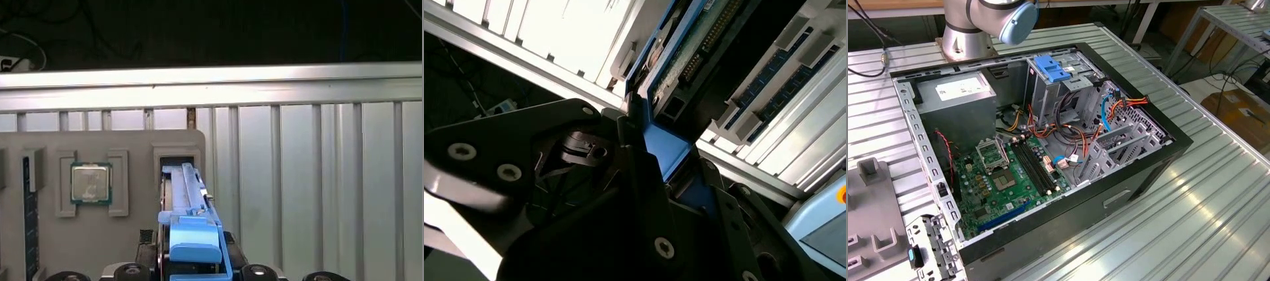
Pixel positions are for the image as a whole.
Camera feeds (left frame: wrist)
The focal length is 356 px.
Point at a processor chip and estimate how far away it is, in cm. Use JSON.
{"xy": [89, 184], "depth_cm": 31.4}
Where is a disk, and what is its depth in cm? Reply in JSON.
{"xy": [187, 198], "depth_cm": 18.2}
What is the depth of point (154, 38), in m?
1.18
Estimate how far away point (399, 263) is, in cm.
34.4
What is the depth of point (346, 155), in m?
0.34
